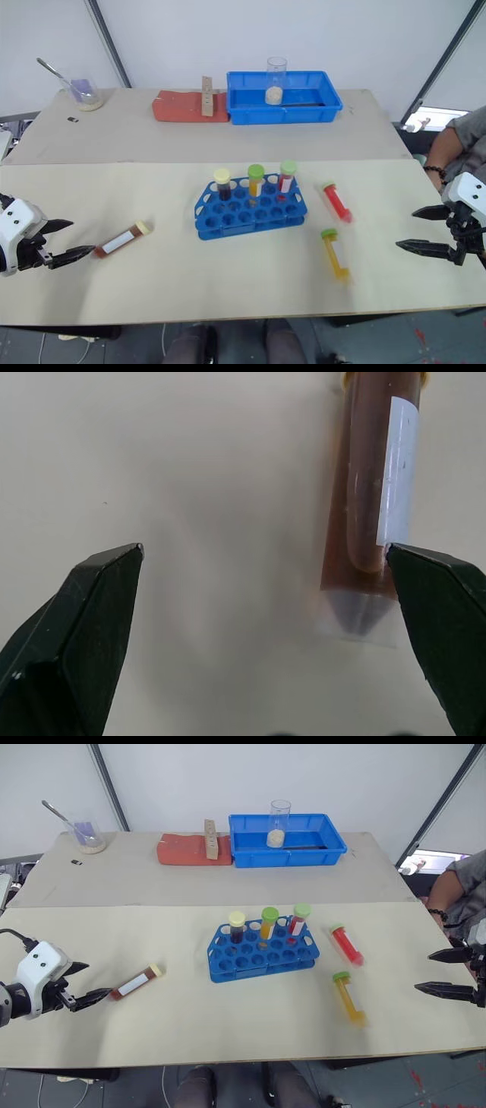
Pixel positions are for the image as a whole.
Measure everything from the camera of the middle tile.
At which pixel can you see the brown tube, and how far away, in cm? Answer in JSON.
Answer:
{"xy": [371, 492], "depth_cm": 12.3}

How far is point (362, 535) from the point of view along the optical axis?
0.400 feet

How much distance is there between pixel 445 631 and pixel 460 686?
1.1cm

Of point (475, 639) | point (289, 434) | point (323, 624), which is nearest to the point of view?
point (475, 639)

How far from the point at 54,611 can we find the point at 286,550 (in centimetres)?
9.4

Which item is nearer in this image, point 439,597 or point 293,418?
point 439,597

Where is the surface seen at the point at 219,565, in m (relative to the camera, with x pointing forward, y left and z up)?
(0.143, 0.010, -0.004)

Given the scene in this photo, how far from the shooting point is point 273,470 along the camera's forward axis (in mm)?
152

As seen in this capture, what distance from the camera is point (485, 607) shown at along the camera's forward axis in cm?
6.8

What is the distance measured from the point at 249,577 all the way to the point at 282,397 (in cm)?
8.1

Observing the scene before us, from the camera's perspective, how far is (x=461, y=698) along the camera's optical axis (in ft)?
0.242

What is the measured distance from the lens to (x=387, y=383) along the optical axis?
5.13 inches

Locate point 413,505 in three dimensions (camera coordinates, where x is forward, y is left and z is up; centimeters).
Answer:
(14.4, -6.6, 1.9)

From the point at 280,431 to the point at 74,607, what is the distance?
0.119 m

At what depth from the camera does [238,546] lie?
0.145 meters

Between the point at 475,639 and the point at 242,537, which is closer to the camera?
the point at 475,639

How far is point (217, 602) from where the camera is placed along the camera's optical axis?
0.138m

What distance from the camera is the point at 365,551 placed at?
12.1cm
